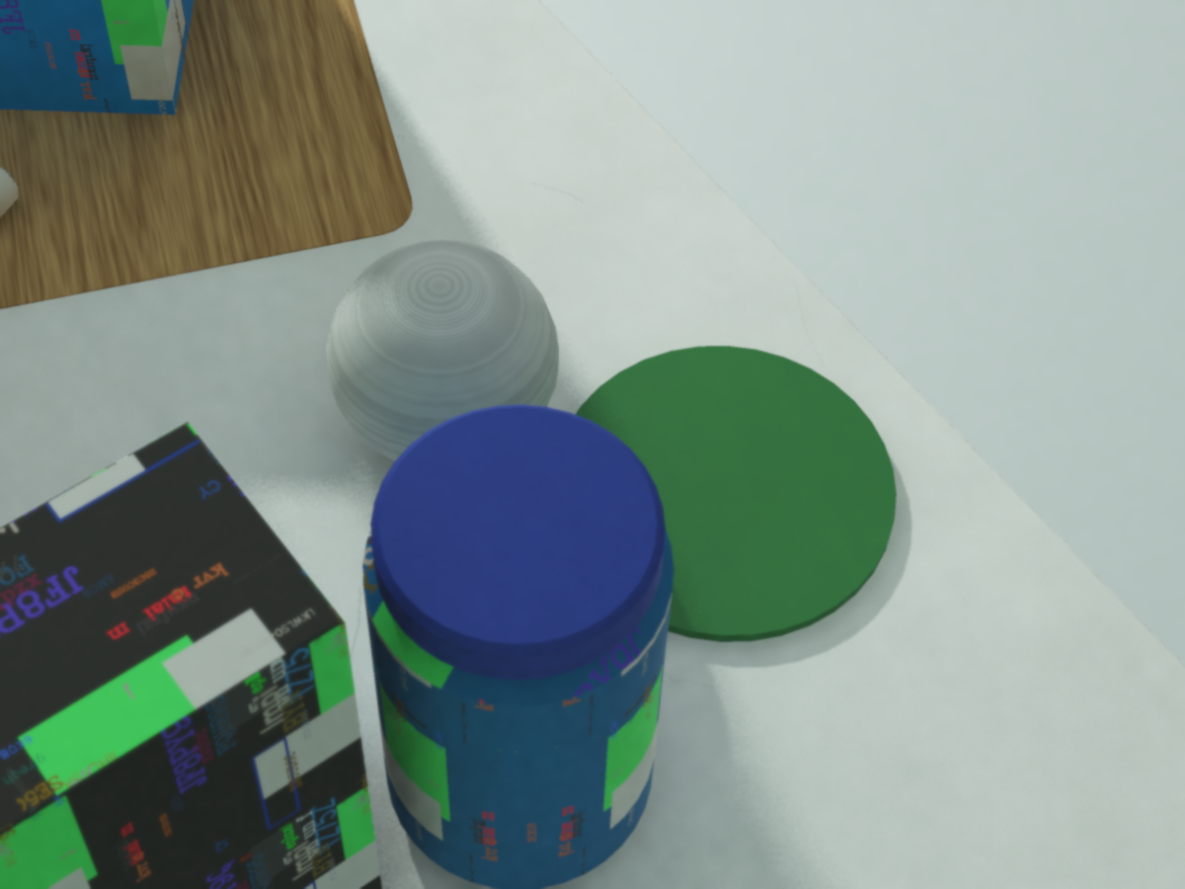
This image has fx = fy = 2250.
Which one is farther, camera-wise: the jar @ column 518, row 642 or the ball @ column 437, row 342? The ball
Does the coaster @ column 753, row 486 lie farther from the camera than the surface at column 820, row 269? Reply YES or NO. NO
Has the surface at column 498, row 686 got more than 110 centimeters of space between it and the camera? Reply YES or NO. NO
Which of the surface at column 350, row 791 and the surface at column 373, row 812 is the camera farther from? The surface at column 373, row 812
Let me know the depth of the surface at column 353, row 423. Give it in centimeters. About 63.8 centimeters
